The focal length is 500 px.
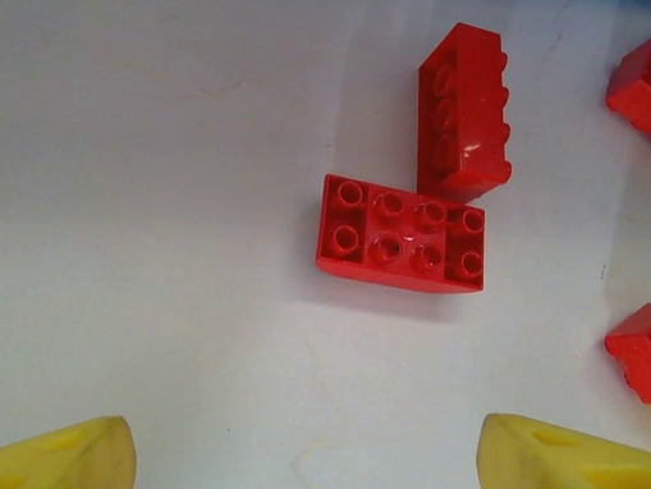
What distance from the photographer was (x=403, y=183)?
20.6 cm

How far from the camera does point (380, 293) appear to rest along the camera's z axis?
0.191m

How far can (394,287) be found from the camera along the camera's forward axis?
19.3 centimetres

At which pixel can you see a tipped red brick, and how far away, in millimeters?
[466, 113], 186 millimeters

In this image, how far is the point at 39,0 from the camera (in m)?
0.178

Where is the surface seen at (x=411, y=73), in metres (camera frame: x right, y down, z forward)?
(0.037, -0.074, 0.222)

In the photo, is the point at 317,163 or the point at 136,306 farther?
the point at 317,163

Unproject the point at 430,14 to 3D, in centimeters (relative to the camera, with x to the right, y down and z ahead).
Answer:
(4.8, -10.5, 23.4)

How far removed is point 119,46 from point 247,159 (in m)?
0.063

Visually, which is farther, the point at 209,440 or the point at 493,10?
the point at 493,10

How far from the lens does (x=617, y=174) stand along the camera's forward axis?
24.5cm

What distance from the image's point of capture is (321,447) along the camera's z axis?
0.559 feet

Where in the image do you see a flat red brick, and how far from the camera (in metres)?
(402, 233), 0.177 metres

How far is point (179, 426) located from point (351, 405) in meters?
0.059

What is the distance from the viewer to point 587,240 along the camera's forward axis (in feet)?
0.752

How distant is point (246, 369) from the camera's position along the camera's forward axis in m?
0.169

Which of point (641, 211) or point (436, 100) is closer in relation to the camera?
point (436, 100)

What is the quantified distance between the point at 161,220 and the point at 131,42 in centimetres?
7.0

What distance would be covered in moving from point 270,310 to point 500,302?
0.095 metres
